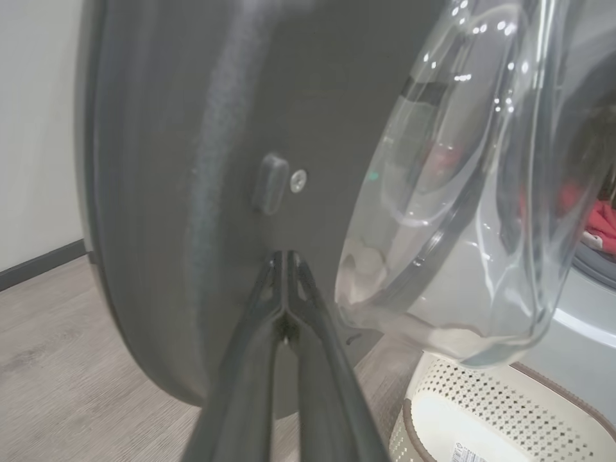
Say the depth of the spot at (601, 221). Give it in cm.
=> 48.4
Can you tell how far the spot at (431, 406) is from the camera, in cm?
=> 59.4
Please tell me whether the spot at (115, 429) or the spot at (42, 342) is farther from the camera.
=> spot at (42, 342)
